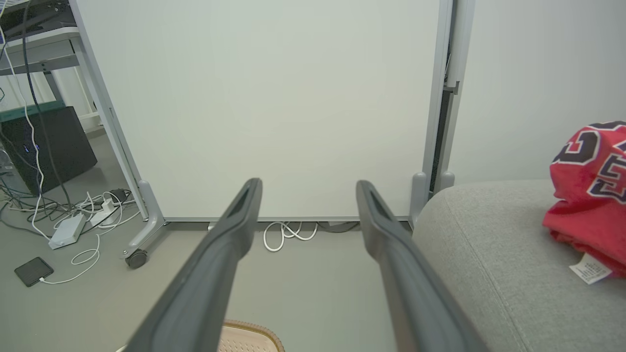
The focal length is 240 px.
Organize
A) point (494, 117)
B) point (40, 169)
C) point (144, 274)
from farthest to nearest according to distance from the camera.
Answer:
point (40, 169) > point (144, 274) > point (494, 117)

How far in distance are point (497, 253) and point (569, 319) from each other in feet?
0.32

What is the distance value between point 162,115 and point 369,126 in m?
0.63

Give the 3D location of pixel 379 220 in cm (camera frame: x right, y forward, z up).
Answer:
(2.4, 8.2, -1.5)

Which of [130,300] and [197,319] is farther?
[130,300]

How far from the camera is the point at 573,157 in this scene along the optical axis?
0.818 feet

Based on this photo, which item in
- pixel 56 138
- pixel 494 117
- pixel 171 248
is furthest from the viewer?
pixel 56 138

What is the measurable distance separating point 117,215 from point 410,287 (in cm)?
140.5

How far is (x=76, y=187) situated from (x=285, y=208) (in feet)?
5.37

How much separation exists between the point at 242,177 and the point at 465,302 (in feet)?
2.23

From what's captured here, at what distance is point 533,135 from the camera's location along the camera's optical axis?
24.62 inches

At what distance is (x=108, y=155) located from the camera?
6.932 ft

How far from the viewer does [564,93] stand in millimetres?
567

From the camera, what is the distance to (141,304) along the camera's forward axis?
2.216 feet

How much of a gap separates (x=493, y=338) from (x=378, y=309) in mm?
412

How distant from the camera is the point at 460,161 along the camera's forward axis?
69.1 cm

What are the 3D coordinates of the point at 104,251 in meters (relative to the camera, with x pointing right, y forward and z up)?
(-0.795, 0.899, -0.294)

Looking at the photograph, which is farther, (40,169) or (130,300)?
(40,169)

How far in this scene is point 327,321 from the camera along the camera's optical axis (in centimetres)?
58.9

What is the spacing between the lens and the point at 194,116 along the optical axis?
72.6 centimetres

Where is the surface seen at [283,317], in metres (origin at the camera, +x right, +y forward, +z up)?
(-0.068, 0.609, -0.365)

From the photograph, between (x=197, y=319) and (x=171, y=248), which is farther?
(x=171, y=248)

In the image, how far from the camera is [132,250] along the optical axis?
792mm
